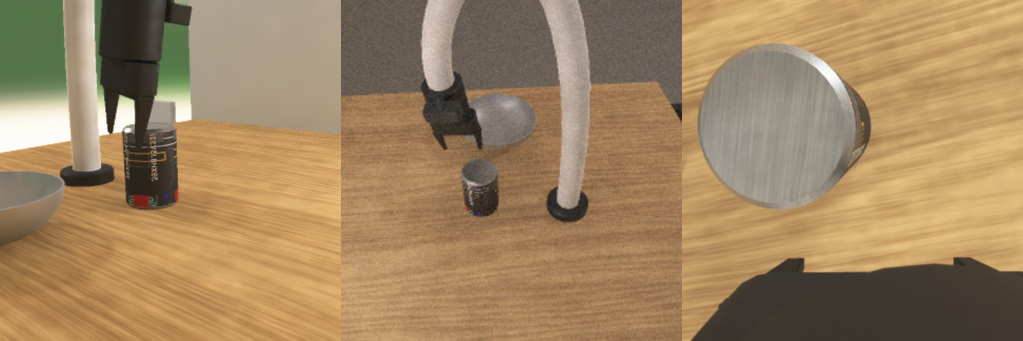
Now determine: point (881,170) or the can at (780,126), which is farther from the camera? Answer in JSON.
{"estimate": "point (881,170)"}
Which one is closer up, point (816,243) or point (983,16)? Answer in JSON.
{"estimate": "point (983,16)"}
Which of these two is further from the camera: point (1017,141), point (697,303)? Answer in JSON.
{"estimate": "point (697,303)"}
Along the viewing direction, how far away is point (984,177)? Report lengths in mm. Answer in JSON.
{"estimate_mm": 233}
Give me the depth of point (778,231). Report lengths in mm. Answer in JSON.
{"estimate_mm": 261}
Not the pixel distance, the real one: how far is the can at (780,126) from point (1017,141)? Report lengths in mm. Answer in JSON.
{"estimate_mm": 178}
